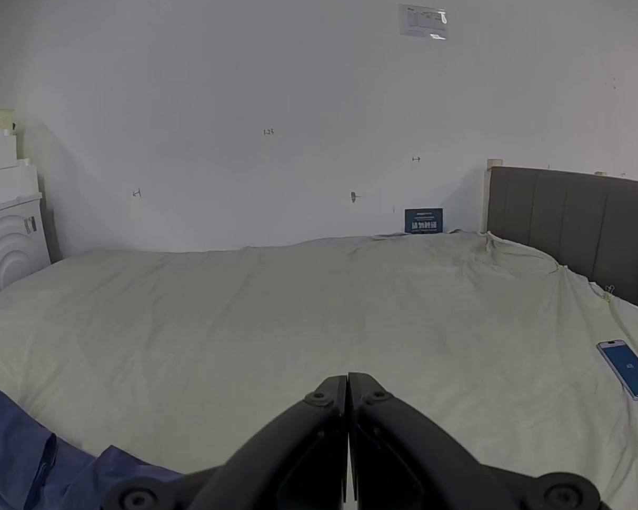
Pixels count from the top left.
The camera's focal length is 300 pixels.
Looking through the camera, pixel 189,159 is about 1175 millimeters away.
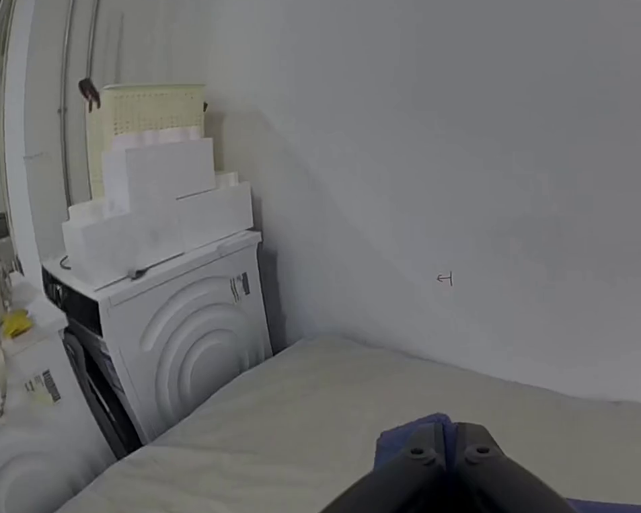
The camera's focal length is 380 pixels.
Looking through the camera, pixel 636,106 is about 590 millimeters away.
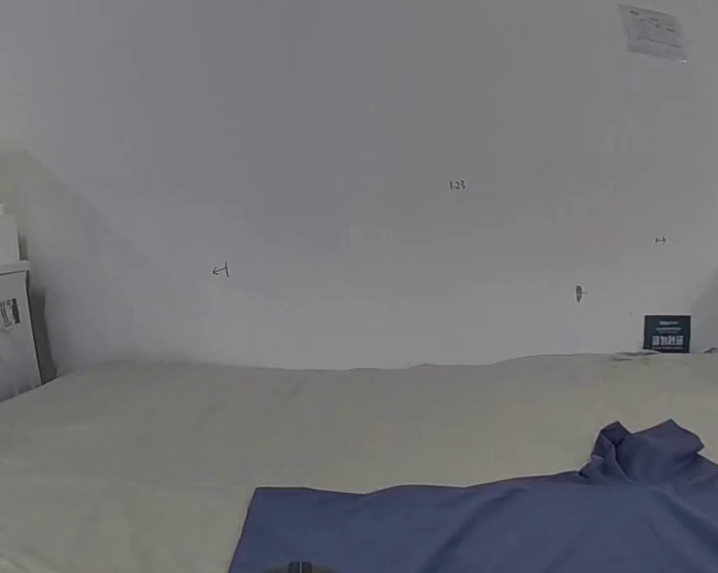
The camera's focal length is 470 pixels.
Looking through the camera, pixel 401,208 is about 1223 millimeters away.
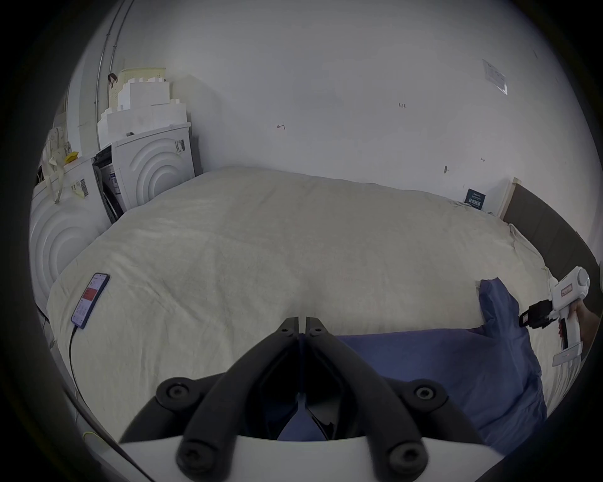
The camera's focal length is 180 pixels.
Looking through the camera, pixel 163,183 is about 767 millimeters away.
